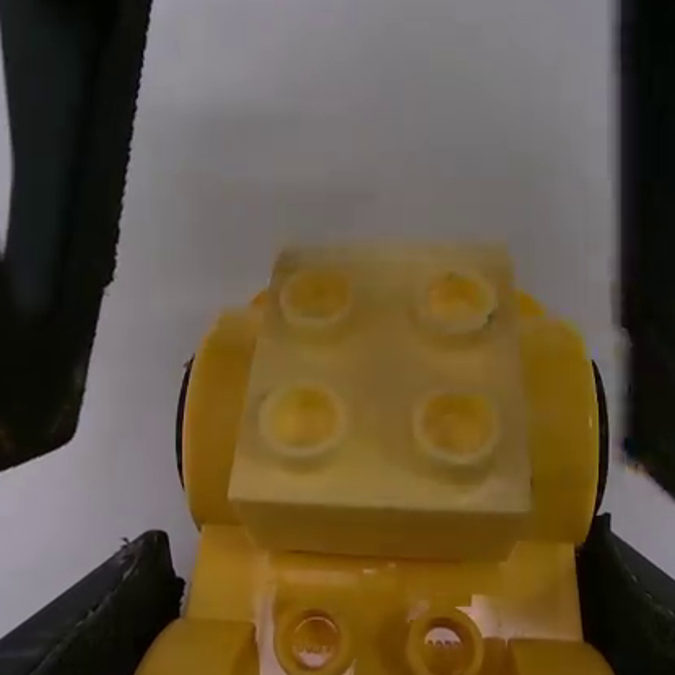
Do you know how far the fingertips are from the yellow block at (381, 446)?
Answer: 0.029 meters
